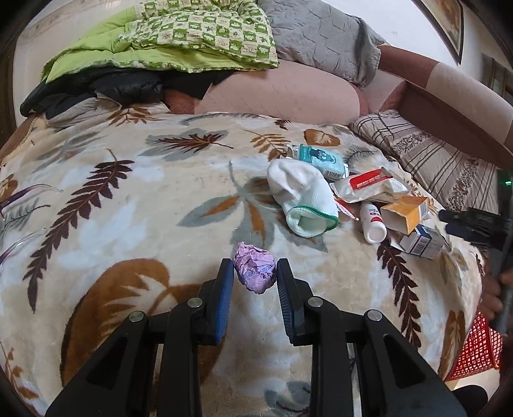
Find the orange carton. Give the pixel, then the depth in inches. Don't guess: give "N/A" if it isn't shown. Answer: (406, 213), 8 inches
Tell me the distance from the viewpoint to the leaf-patterned blanket near (128, 205). Round it. Reply in plain English. Don't guess: give "N/A" if it isn't shown. Answer: It's 7 inches away.
Where in the image can you see the crumpled purple paper ball? Don't guess: give "N/A" if it isn't shown. Answer: (255, 271)
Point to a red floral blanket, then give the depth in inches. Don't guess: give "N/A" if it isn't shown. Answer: N/A
Checking: how far is the teal packet from my camera right now? Round it. Reply in plain English. Don't guess: give "N/A" if it isn't shown. Answer: It's about 11 inches away.
